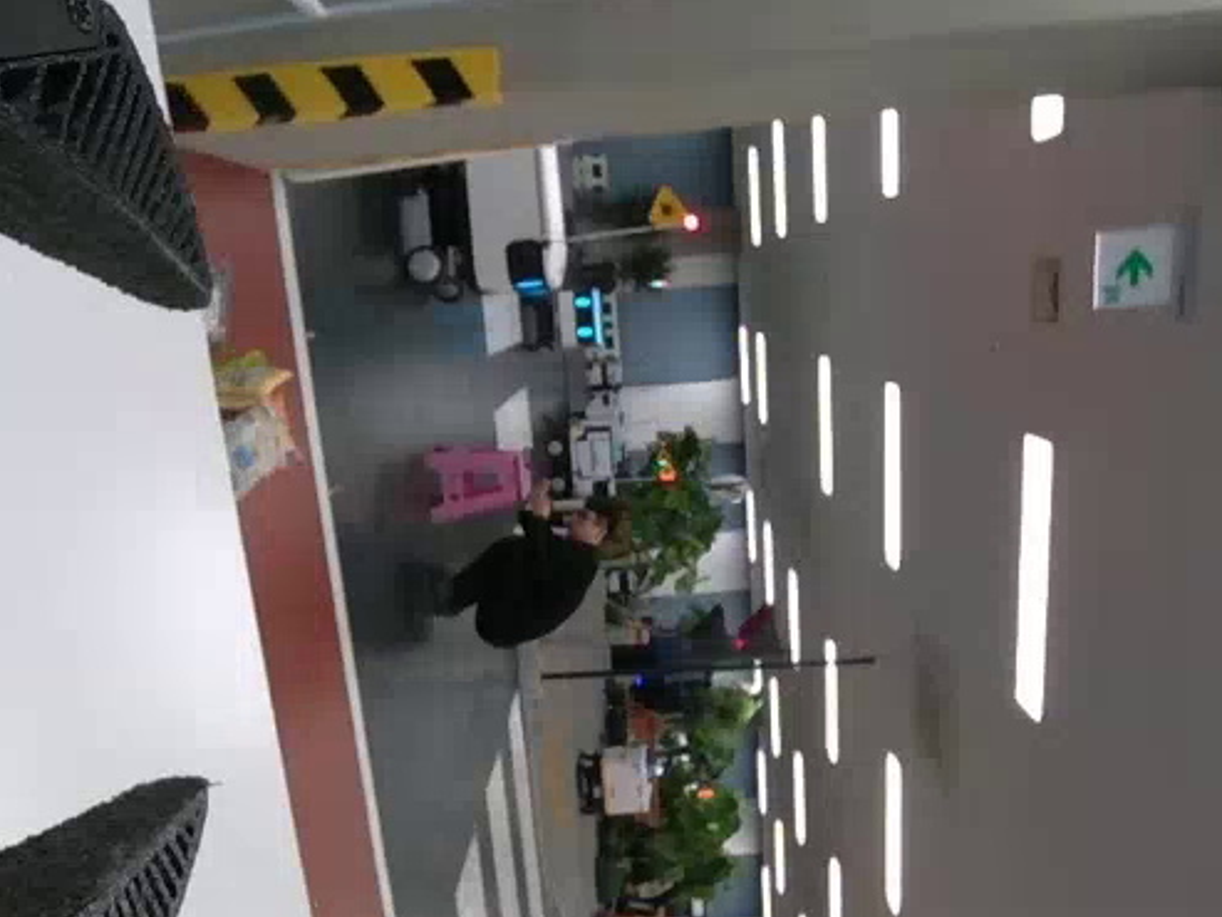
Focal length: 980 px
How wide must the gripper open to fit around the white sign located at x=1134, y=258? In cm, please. approx. 24.0 centimetres
